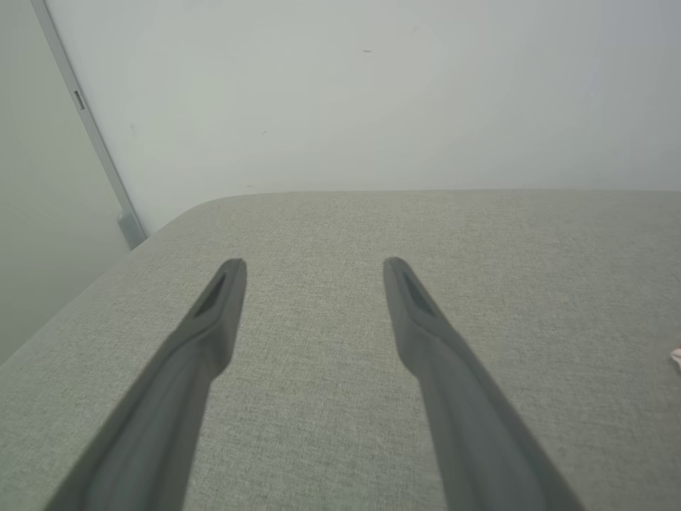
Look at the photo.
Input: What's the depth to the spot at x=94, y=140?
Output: About 74.1 centimetres.
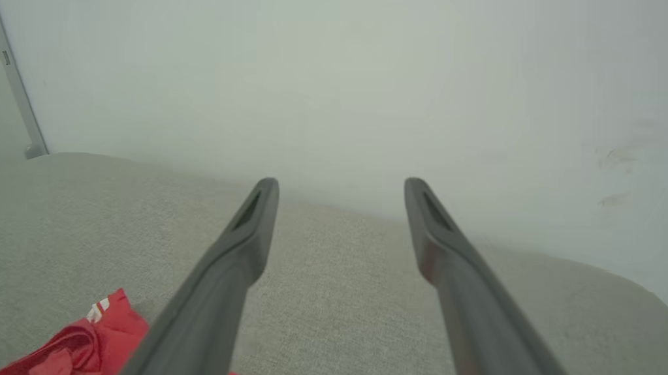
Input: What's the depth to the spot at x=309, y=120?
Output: About 65.8 centimetres.
